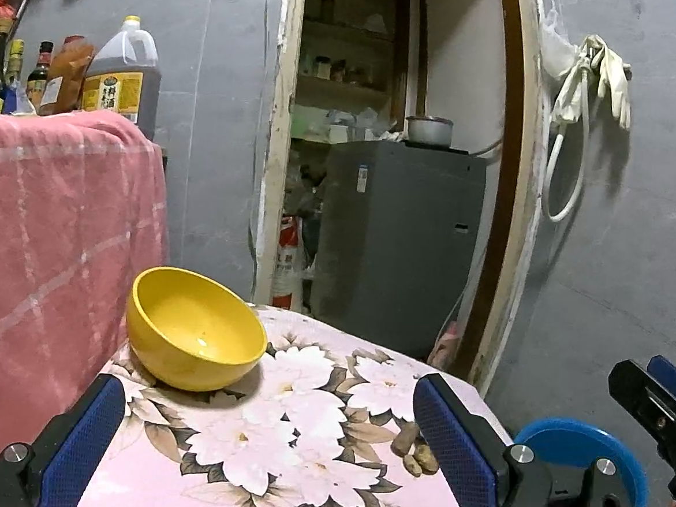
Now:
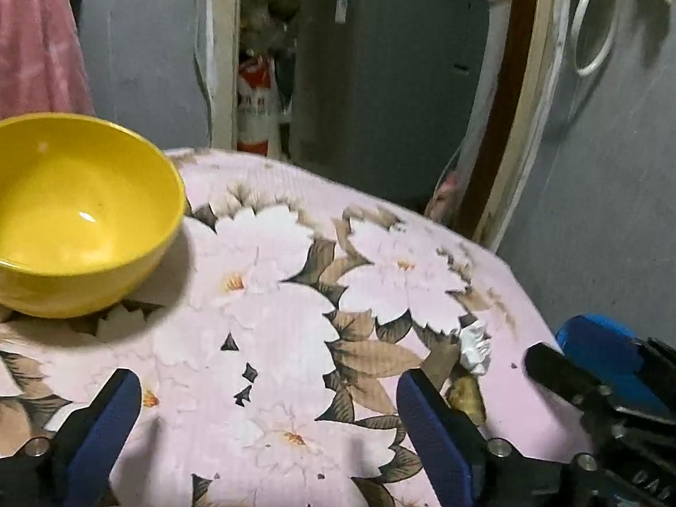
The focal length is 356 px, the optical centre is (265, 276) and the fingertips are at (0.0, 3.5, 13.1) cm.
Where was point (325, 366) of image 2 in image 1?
[338, 434]
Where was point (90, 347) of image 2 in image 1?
[206, 409]
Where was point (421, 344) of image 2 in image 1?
[397, 427]
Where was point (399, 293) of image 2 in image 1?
[385, 399]
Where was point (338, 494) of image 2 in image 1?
[345, 493]
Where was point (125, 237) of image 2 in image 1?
[221, 354]
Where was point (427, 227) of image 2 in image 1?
[409, 362]
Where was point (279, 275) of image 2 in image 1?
[312, 385]
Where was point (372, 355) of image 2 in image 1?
[366, 431]
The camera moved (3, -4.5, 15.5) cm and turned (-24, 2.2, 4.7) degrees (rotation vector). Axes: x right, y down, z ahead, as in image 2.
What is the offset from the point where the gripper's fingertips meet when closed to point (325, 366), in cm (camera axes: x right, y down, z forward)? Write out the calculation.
In image 1: (338, 434)
Lens distortion: too large to triangulate
Estimated depth: about 19.1 cm
Right of the camera: about 3.4 cm
Down from the camera: about 5.0 cm
From the fingertips = (right, down, depth) - fingertips = (3.4, 5.0, 19.1) - (0.0, 3.5, 13.1) = (3.4, 1.5, 6.0) cm
Between the fingers? no
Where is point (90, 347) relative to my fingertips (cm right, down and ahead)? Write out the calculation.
In image 1: (206, 409)
Lens distortion: too large to triangulate
Estimated depth: about 16.3 cm
Right of the camera: about -8.9 cm
Down from the camera: about 3.6 cm
From the fingertips = (right, down, depth) - fingertips = (-8.9, 3.6, 16.3) - (0.0, 3.5, 13.1) = (-8.9, 0.1, 3.2) cm
Between the fingers? no
